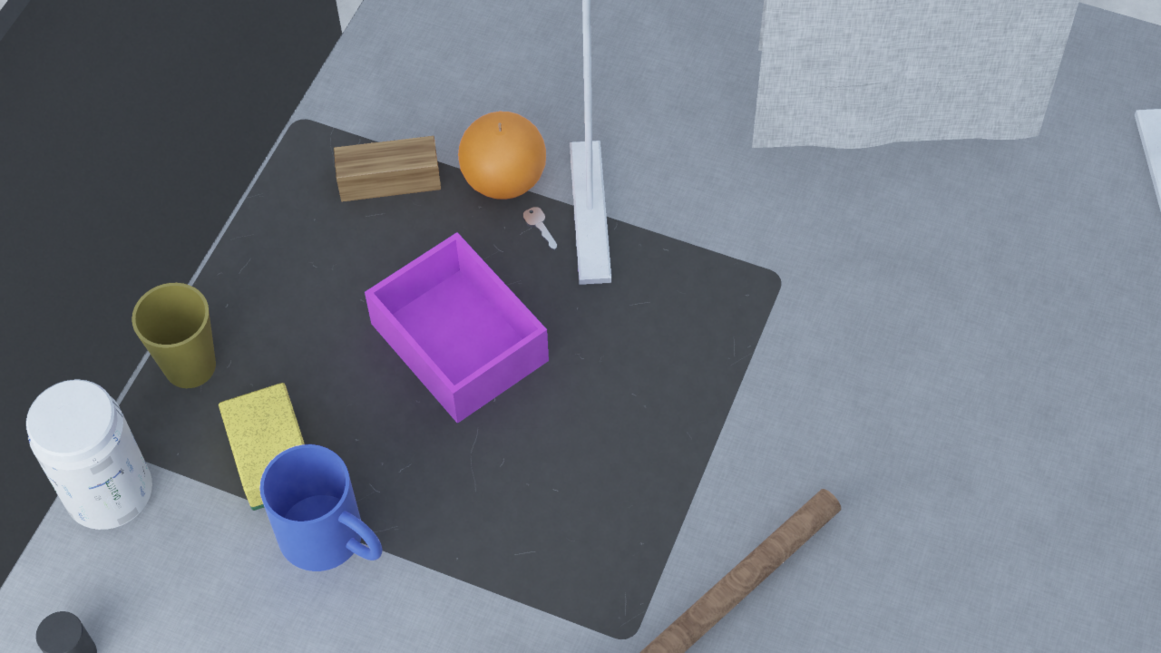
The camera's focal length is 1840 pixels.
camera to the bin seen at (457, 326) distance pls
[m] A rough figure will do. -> 1.7
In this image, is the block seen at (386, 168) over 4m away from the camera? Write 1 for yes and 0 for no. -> 0
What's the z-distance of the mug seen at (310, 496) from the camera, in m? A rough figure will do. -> 1.6
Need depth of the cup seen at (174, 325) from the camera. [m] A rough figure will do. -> 1.7
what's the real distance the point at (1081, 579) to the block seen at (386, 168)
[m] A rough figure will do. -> 0.7
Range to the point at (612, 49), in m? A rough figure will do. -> 1.9
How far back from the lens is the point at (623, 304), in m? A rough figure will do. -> 1.7
